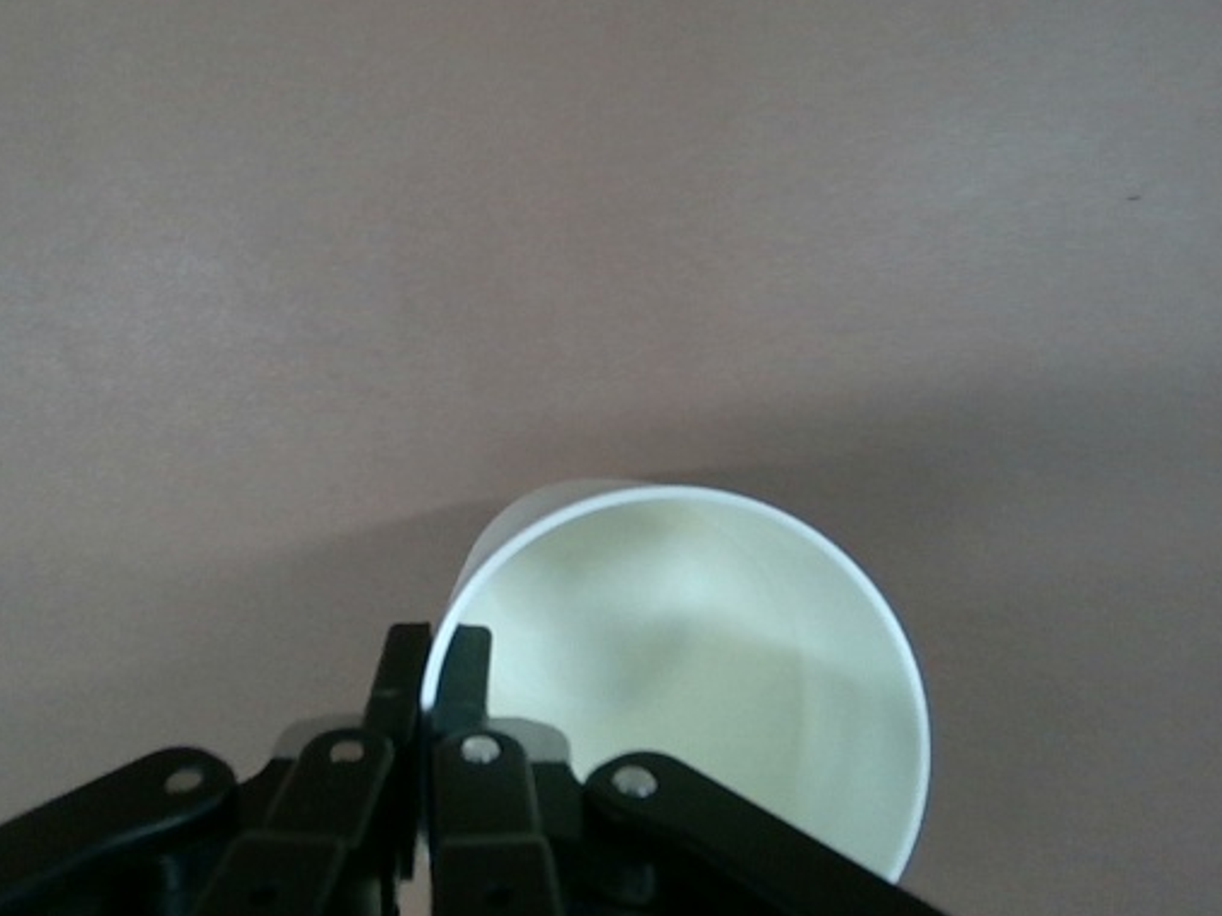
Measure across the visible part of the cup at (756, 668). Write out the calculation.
Real size ≈ 7.4 cm
Endpoints: (463, 570), (927, 725)
Size in the image = √((927 - 463)² + (725 - 570)²) = 489 px
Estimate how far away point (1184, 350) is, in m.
0.248
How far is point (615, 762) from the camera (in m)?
0.115
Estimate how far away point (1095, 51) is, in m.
0.250
